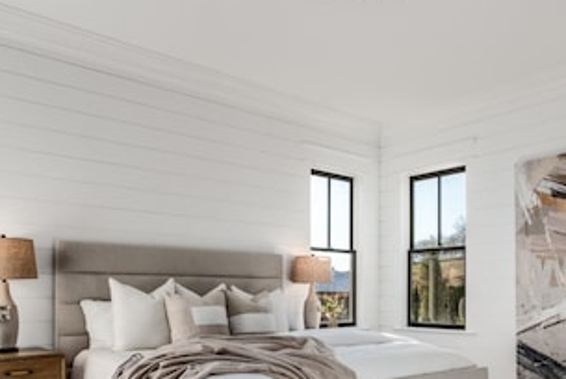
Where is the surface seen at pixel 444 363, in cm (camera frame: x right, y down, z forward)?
(103, 111, 346)

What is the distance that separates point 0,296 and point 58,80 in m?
1.67

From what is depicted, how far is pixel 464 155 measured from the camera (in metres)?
5.75

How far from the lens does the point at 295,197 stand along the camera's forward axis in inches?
228

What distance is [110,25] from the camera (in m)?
4.29

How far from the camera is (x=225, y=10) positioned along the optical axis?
403 centimetres

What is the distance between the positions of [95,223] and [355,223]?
9.83 ft

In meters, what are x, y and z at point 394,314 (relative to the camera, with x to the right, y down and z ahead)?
(1.25, 1.42, 6.17)

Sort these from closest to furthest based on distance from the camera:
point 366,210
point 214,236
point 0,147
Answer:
point 0,147 → point 214,236 → point 366,210

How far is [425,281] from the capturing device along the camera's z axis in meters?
6.01

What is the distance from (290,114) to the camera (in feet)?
19.0

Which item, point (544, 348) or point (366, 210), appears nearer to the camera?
point (544, 348)

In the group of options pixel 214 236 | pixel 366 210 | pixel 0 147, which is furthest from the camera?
pixel 366 210

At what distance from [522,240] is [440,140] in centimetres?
145

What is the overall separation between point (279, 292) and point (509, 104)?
282cm

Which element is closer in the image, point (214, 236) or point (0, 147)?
point (0, 147)

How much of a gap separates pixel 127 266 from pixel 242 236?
1252mm

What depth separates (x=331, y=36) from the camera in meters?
4.39

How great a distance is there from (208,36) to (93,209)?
5.21ft

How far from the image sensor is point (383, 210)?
6523 mm

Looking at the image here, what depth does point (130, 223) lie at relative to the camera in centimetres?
461

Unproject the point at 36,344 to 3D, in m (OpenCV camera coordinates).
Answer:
(-1.79, 1.13, 3.98)
